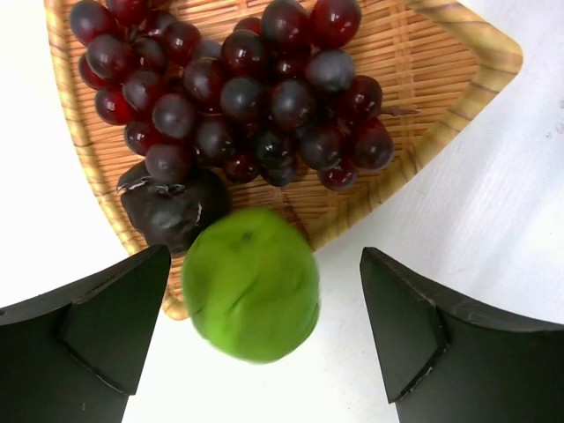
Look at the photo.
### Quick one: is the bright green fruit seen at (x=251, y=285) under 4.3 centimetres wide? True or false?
false

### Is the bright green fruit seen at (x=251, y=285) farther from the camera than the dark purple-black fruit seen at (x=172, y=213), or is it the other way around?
the dark purple-black fruit

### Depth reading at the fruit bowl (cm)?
~15.5 centimetres

